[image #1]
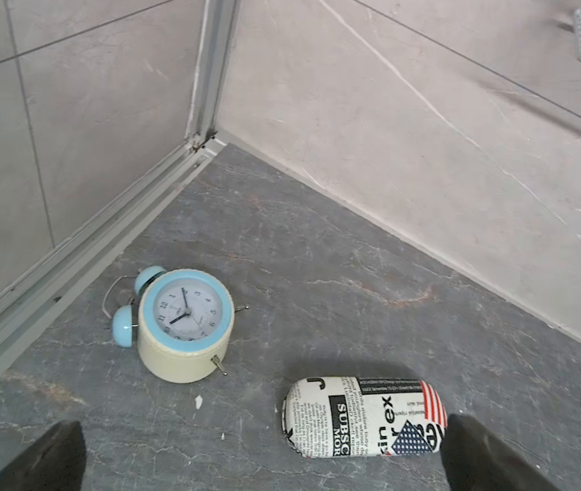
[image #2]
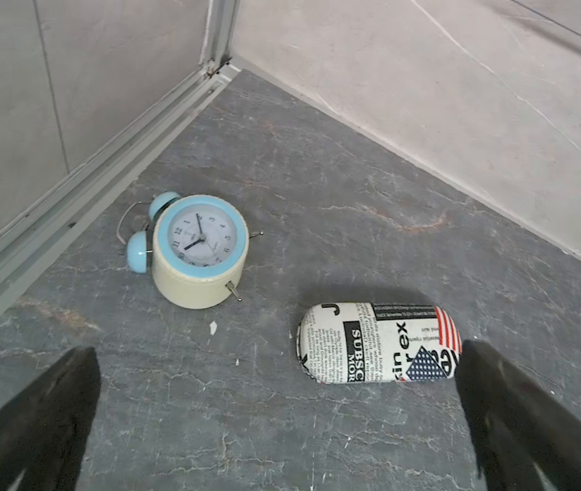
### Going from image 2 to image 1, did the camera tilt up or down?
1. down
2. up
2

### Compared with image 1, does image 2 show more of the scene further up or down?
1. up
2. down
2

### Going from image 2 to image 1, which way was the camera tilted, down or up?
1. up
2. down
1

